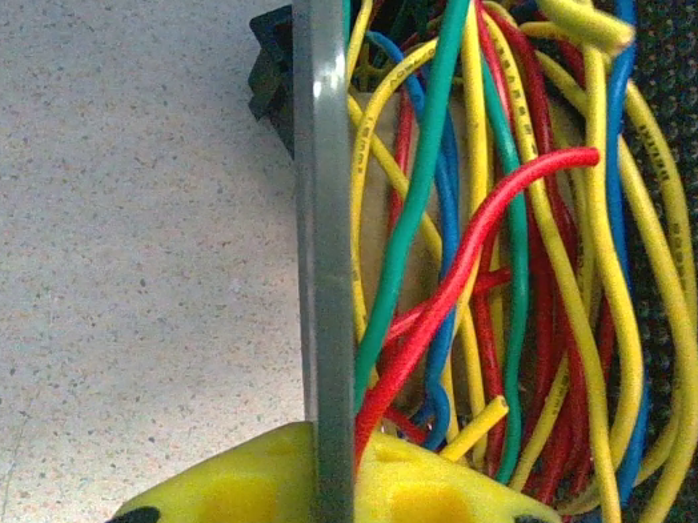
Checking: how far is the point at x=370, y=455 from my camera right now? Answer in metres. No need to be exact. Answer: About 0.08 metres
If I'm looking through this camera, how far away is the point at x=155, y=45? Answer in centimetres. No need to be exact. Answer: About 37 centimetres
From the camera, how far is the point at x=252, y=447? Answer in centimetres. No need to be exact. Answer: About 8 centimetres
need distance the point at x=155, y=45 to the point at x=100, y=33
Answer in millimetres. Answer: About 37 millimetres
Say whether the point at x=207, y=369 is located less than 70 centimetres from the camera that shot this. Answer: Yes
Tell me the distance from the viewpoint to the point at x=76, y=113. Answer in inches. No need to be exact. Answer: About 14 inches
